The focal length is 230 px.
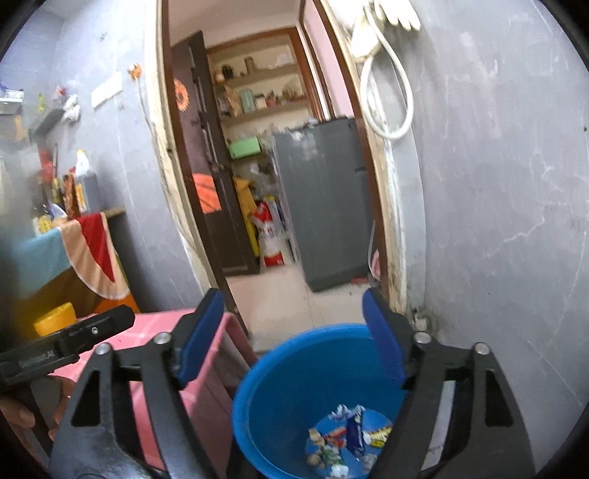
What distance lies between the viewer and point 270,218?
1615mm

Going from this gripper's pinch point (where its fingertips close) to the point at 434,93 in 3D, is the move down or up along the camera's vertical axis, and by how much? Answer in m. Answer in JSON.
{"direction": "up", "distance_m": 0.414}

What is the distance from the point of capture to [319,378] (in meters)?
0.356

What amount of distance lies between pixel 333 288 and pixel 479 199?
0.928m

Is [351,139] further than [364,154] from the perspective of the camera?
Yes

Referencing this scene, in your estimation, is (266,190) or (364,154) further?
(266,190)

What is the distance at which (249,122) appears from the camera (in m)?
1.802

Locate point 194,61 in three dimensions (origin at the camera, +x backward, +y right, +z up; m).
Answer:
(-1.204, -0.718, 1.288)

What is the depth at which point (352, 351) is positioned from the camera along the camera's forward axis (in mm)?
331

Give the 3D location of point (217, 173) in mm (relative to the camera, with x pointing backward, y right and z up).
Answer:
(-1421, -489, 406)

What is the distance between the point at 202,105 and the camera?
131.1 cm

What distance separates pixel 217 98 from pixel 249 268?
1475 millimetres

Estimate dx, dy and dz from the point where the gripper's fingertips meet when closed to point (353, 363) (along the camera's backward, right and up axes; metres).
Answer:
(-0.209, 0.109, -0.190)

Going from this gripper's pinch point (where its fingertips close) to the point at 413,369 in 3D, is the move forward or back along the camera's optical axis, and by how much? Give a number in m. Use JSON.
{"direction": "back", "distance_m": 0.067}

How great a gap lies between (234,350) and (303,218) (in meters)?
0.773

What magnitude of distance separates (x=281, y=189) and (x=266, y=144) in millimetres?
789

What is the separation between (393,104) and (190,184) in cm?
76.3

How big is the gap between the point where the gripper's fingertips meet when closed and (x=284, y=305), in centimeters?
110.6

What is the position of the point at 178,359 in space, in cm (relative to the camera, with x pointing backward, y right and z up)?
(-6.6, -4.1, -4.6)

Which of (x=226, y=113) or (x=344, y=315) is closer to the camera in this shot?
(x=344, y=315)

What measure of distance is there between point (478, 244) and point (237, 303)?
1239 millimetres

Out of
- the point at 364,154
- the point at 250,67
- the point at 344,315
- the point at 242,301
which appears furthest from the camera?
the point at 250,67

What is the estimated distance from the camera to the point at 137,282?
748 mm

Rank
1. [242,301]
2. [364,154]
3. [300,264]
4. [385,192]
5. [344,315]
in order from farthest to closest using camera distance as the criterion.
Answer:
1. [242,301]
2. [300,264]
3. [344,315]
4. [364,154]
5. [385,192]

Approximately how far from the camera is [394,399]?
0.311m

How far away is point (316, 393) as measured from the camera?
14.40 inches

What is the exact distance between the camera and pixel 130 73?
518 mm
